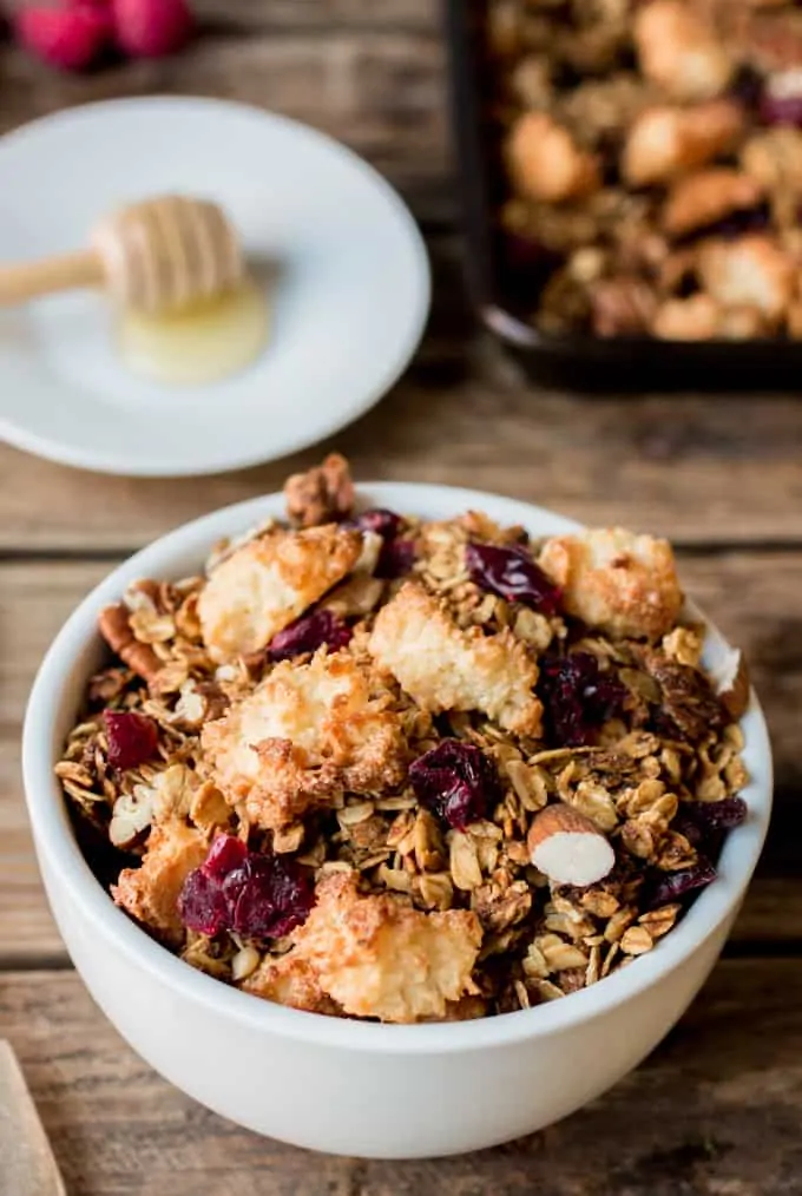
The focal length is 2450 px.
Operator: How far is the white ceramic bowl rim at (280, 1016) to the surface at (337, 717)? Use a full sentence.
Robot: Going straight from the white ceramic bowl rim at (280, 1016) to the surface at (337, 717) covers 49 millimetres.
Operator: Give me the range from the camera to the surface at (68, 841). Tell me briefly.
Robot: The scene depth at the surface at (68, 841) is 395 millimetres.
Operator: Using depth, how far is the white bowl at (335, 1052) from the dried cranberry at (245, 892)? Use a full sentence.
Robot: The estimated distance from the dried cranberry at (245, 892) to the white bowl at (335, 1052) is 29 millimetres.
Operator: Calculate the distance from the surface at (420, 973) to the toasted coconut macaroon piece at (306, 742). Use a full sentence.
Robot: The surface at (420, 973) and the toasted coconut macaroon piece at (306, 742) sit about 43 millimetres from each other.
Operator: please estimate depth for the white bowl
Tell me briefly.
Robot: The white bowl sits 372 millimetres from the camera.
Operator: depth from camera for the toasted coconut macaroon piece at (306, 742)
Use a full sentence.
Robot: The estimated depth of the toasted coconut macaroon piece at (306, 742) from the camera is 393 millimetres.
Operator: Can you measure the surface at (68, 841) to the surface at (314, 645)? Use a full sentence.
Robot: Going straight from the surface at (68, 841) to the surface at (314, 645) covers 54 millimetres.
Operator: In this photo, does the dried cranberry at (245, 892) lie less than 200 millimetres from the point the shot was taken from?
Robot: No
